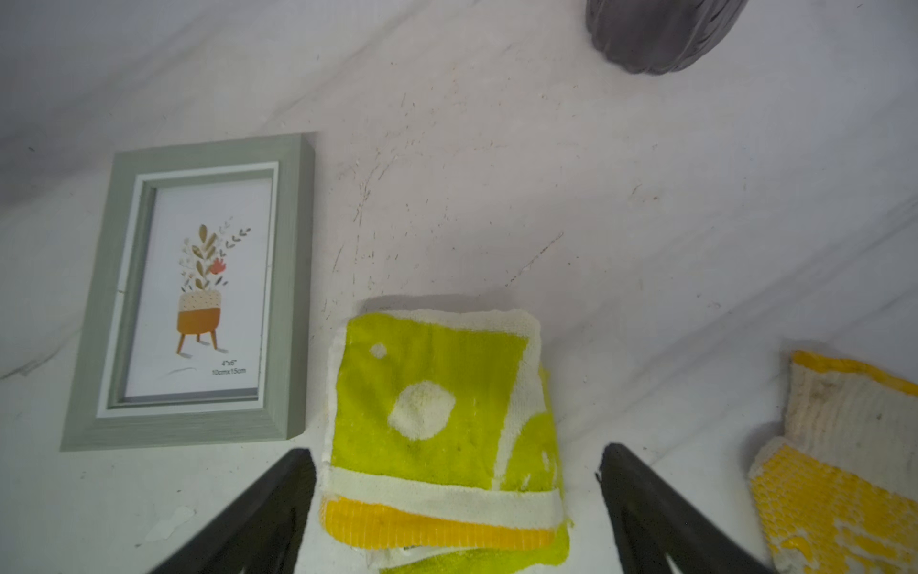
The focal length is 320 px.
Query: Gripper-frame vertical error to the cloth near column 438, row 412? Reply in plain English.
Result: Move the gripper 2.4 in down.
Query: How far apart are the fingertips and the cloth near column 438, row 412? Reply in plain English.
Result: Looks like 3.8 in.
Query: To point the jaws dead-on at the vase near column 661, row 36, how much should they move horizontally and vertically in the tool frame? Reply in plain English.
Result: It's 5.5 in to the right and 5.1 in up in the gripper's frame.
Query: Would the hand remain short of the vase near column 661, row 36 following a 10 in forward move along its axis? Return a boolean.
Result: False
